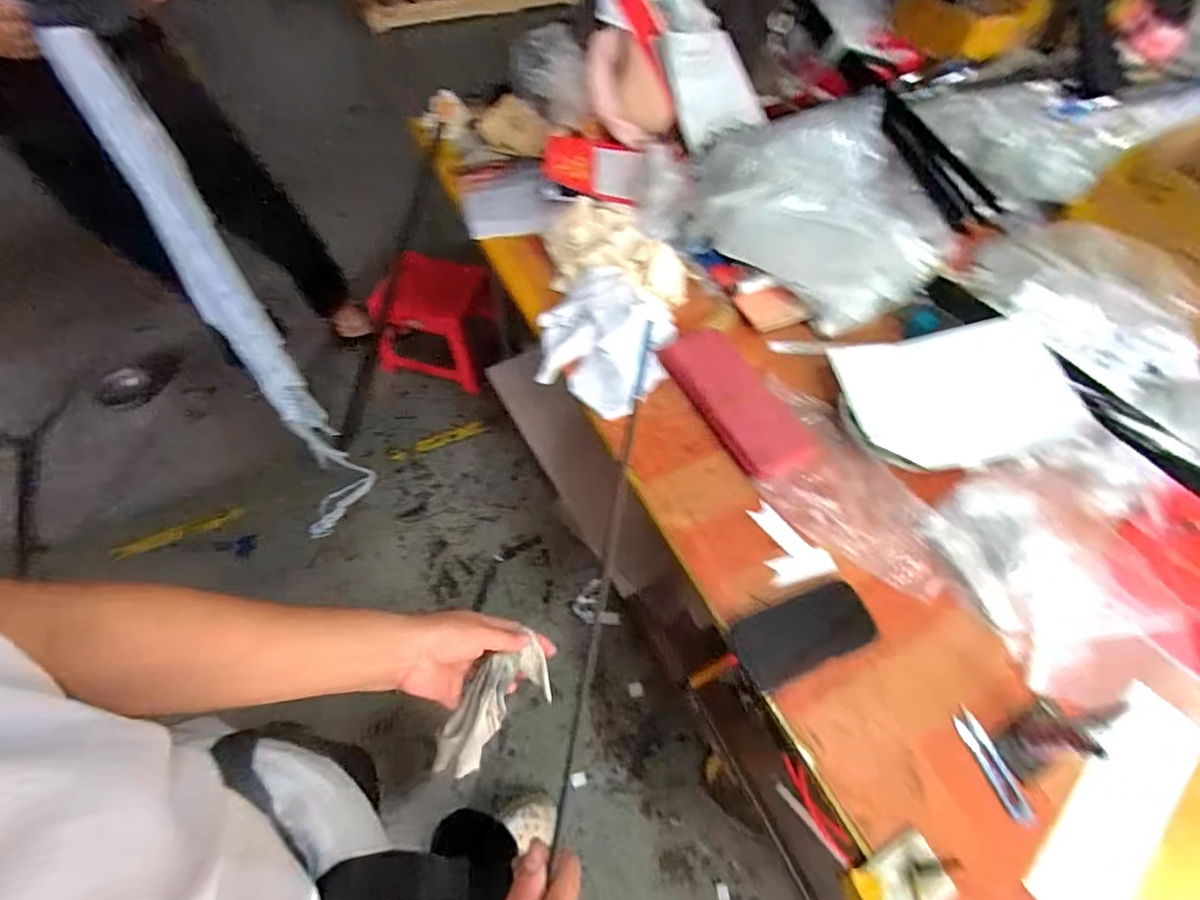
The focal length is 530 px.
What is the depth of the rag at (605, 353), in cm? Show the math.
Endpoints: (625, 276), (540, 383)
True size ≈ 21.4 cm
Size in pixels = √((625 - 540)² + (383 - 276)²) = 137 px
Distance = focal length × true size / size in pixels = 530 × 21.4 / 137 = 82.8 cm
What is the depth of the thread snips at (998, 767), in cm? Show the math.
Endpoints: (960, 711), (1029, 823)
True size ≈ 13.8 cm
Size in pixels = √((1029 - 960)² + (823 - 711)²) = 132 px
Distance = focal length × true size / size in pixels = 530 × 13.8 / 132 = 55.4 cm
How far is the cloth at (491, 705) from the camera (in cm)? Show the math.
Endpoints: (432, 768), (547, 659)
True size ≈ 14.2 cm
Size in pixels = √((547 - 432)² + (768 - 659)²) = 158 px
Distance = focal length × true size / size in pixels = 530 × 14.2 / 158 = 47.6 cm
